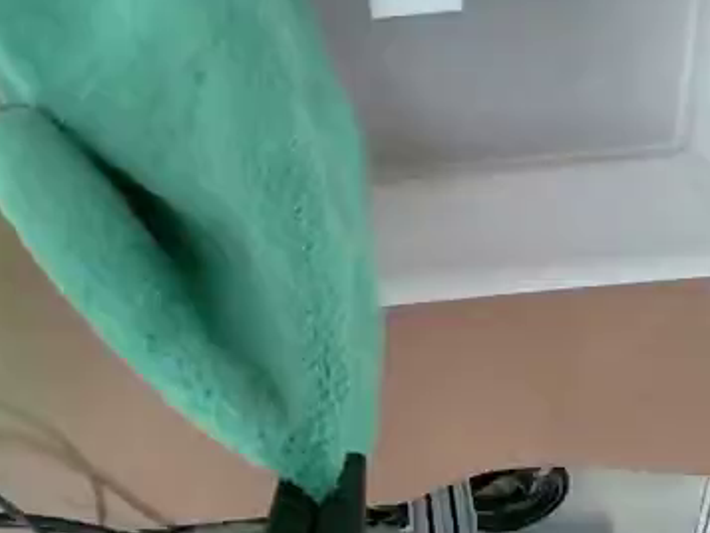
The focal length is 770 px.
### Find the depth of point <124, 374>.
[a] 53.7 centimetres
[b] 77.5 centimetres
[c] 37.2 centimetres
a

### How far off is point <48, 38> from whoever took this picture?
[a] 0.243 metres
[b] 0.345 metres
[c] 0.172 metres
c

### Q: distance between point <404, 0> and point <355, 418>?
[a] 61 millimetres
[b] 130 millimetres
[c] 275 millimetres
c

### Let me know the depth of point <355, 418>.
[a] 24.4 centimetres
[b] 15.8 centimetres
b

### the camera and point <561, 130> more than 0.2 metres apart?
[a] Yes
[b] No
a

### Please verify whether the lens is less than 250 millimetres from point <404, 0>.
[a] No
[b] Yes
a

